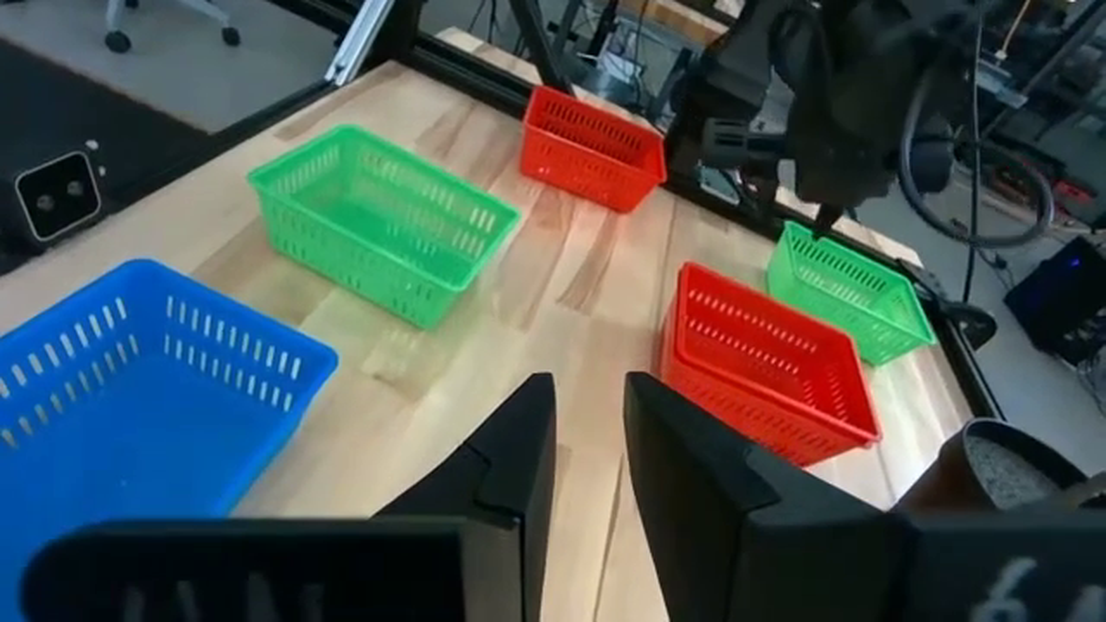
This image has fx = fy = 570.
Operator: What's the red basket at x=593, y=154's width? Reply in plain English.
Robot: The true width of the red basket at x=593, y=154 is 14.7 centimeters.
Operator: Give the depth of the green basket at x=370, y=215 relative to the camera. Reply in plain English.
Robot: The green basket at x=370, y=215 sits 44.4 centimeters from the camera.
